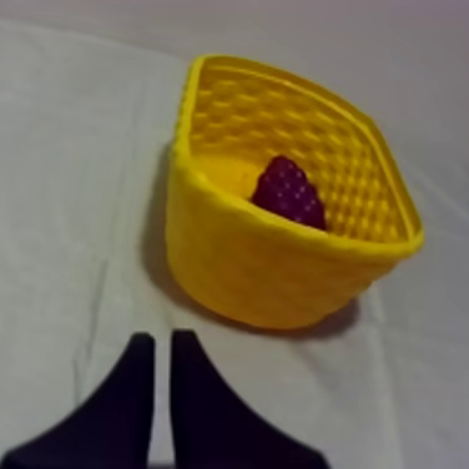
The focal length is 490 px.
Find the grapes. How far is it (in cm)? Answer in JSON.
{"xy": [291, 188], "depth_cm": 39.8}
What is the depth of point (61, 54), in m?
0.544
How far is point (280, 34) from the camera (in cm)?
59.7
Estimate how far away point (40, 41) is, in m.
0.559
